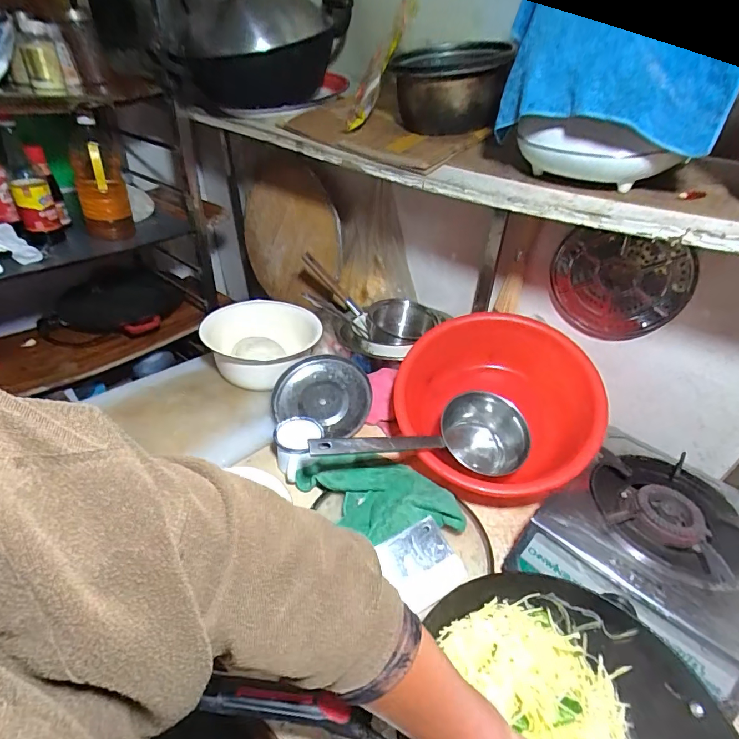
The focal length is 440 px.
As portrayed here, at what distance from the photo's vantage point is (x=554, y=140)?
0.566 m

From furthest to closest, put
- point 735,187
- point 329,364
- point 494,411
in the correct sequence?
1. point 329,364
2. point 494,411
3. point 735,187

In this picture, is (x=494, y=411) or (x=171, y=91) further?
(x=171, y=91)

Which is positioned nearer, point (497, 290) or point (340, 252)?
point (497, 290)

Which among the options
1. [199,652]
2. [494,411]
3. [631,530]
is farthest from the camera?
[494,411]

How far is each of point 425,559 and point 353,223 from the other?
2.798 feet

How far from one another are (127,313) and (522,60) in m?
1.381

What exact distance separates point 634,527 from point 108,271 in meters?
1.592

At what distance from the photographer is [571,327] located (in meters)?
0.912

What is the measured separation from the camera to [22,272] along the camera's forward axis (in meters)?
0.981

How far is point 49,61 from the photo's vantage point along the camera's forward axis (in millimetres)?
1037

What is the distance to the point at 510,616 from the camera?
1.712 ft

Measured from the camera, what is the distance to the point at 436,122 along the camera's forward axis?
0.727 meters

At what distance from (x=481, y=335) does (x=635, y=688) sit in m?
0.580

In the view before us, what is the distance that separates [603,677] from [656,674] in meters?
0.054

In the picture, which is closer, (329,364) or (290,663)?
(290,663)

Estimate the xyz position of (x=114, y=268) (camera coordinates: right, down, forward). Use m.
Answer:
(-0.839, -0.333, 1.440)

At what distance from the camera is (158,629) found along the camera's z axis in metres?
0.206

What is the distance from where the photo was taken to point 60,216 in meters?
1.086

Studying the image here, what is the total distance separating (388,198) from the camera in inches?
37.49

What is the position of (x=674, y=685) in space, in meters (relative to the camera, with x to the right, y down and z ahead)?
(0.324, 0.335, 0.465)

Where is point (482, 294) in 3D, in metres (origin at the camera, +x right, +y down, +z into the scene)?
(0.273, -0.182, 1.062)

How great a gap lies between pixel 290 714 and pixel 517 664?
239mm
